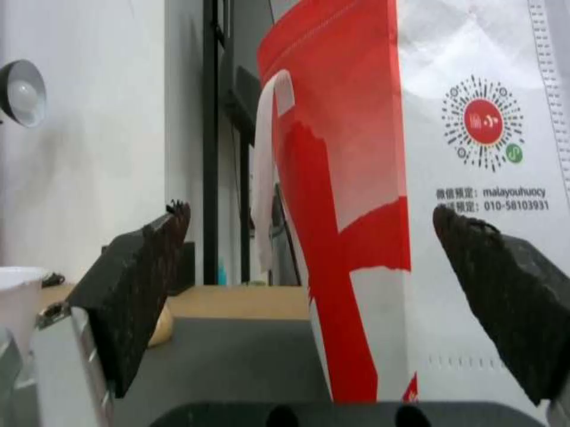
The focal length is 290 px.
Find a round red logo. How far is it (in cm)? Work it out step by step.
Position in the image: (481, 117)
Edge pixels: (464, 121), (503, 121)
Size in pixels = 503 - 464 = 39 px
Actual size ~ 2.3 cm
Distance = focal length * actual size / size in pixels = 290 * 2.3 / 39 = 17.1 cm
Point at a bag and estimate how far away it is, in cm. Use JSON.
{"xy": [402, 107], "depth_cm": 17.9}
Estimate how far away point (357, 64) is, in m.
0.195
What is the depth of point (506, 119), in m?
0.172
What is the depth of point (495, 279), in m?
0.091
